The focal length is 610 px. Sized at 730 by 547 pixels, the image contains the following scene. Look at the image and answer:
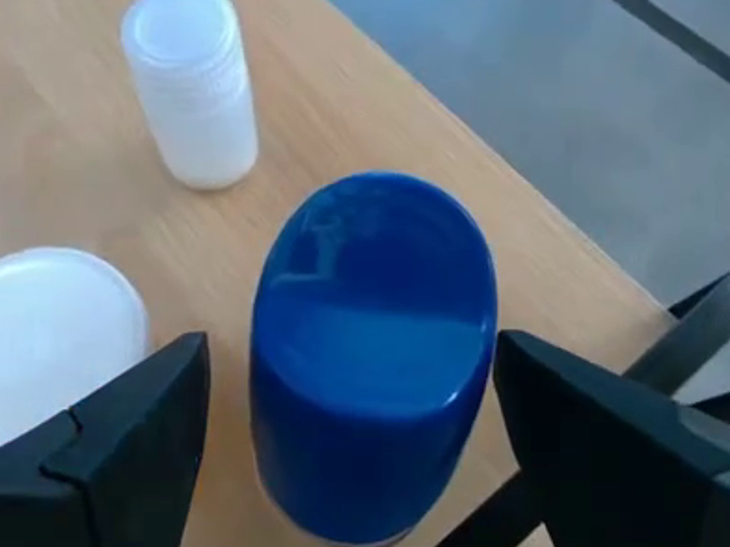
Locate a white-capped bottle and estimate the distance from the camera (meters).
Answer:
(190, 88), 0.157 meters

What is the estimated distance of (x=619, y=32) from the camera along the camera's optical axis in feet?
5.292

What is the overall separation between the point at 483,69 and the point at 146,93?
4.904ft

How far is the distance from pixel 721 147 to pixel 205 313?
63.04 inches

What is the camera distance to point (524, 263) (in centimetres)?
20.3

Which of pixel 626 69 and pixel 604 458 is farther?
pixel 626 69

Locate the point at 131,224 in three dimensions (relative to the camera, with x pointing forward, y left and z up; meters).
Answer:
(0.197, 0.079, 0.017)

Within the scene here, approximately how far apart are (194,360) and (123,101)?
6.37 inches

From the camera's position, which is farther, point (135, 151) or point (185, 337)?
point (135, 151)

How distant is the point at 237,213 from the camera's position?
0.664ft

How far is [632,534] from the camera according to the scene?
7.5cm

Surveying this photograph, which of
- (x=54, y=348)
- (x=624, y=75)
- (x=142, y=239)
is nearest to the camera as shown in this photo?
(x=54, y=348)

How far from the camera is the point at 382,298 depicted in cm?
9.9

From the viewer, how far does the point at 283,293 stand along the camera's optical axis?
9.8 cm

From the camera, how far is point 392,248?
103 mm

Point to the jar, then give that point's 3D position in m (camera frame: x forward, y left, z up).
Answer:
(371, 348), at (0.095, -0.001, -0.012)

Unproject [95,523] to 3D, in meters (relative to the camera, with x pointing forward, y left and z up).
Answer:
(0.058, 0.027, -0.025)

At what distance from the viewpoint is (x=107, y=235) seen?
0.195m
